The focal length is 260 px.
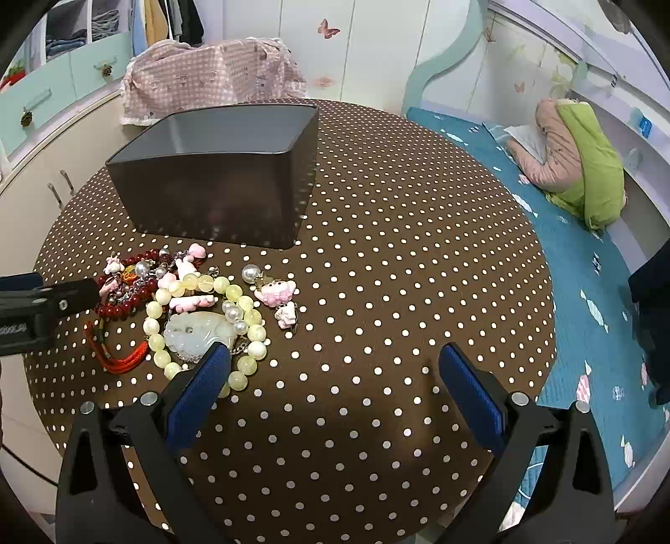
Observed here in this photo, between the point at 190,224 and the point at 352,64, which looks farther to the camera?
the point at 352,64

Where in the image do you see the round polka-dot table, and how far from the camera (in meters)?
(397, 234), 0.184 meters

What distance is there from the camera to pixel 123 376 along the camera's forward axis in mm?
101

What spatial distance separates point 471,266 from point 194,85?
3.375 feet

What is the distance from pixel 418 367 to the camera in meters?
0.12

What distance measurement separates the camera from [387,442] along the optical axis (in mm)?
100

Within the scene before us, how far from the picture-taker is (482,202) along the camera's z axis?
0.741ft

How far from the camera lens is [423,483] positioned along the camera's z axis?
0.09m

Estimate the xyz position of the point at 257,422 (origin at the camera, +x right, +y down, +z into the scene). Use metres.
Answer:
(-0.036, 0.069, 0.102)

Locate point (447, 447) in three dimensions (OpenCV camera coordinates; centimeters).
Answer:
(5.6, 8.6, 9.7)

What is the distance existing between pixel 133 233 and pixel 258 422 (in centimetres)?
18.1

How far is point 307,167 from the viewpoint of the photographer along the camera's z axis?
0.17 m

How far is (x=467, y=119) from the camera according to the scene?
1.28 m

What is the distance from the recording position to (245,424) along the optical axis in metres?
0.10

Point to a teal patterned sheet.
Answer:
(586,267)

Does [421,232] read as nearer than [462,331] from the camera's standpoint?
No

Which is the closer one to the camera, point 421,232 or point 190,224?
point 190,224

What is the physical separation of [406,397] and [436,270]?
0.292ft

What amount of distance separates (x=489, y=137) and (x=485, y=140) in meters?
0.08
